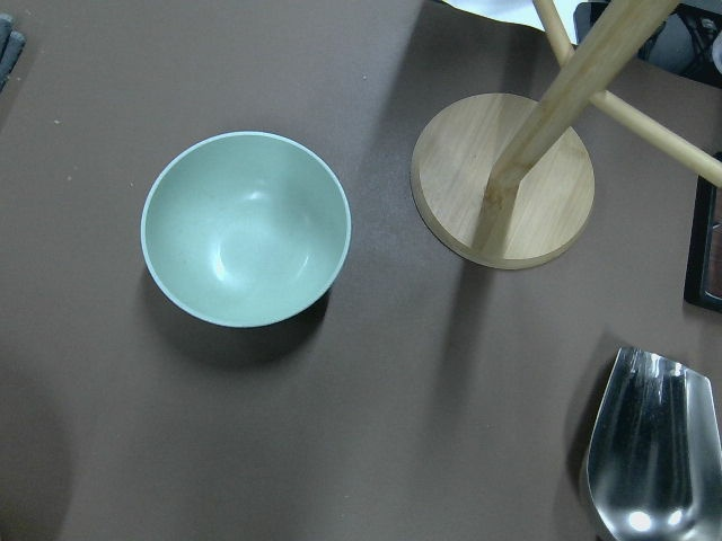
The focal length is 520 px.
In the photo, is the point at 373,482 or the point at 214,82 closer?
the point at 373,482

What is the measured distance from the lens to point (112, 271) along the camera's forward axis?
0.379m

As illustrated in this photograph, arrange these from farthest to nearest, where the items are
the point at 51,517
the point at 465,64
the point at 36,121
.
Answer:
the point at 465,64, the point at 36,121, the point at 51,517

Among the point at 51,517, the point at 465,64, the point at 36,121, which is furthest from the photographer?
the point at 465,64

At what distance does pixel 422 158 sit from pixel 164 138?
204 millimetres

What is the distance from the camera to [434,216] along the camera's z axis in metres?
0.400

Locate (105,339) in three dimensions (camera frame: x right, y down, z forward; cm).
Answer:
(-18.0, 5.0, 36.6)

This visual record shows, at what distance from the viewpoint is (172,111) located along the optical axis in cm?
41.6

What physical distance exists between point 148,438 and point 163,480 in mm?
29

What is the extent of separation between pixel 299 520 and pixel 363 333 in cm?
13.2

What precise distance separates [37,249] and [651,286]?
0.466 metres

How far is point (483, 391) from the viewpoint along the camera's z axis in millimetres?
379

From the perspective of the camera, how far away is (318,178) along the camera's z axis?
1.185 ft

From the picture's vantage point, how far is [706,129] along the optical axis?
454 millimetres

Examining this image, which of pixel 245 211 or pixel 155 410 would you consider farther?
pixel 245 211

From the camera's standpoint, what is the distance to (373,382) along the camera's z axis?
374 mm

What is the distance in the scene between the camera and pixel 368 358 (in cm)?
37.8

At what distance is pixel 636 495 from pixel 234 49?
452 millimetres

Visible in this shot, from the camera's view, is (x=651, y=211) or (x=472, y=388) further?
(x=651, y=211)

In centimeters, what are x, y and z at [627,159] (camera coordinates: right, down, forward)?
(22.4, -9.2, 44.0)

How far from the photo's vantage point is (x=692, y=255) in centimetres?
41.9

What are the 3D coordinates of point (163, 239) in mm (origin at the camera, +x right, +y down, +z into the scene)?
(-132, -20, 346)

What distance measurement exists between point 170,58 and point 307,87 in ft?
0.374
